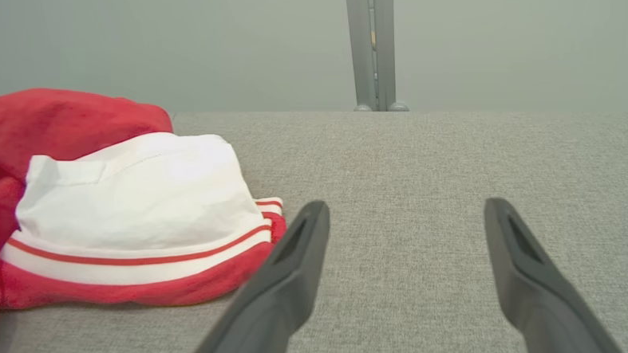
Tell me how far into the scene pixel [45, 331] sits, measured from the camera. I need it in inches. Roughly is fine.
9
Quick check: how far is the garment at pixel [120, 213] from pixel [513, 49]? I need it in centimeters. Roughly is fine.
63
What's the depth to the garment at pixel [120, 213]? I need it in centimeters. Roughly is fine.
24
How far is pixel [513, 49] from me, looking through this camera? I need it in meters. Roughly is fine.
0.62
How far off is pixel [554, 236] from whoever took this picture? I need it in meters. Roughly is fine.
0.22
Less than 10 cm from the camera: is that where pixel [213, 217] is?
no
